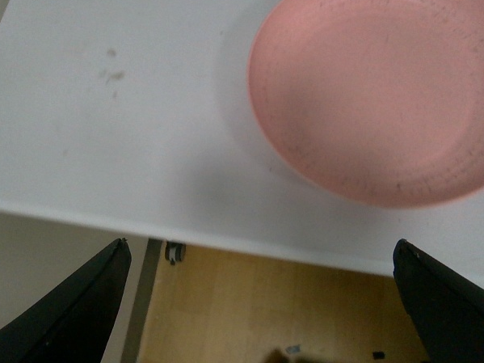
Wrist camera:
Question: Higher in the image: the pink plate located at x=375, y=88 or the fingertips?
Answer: the pink plate located at x=375, y=88

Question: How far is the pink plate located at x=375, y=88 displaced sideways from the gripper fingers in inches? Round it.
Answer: 5 inches right

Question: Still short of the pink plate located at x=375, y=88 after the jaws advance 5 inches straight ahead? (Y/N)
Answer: Y

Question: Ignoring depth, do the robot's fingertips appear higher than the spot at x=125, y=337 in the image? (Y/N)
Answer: Y

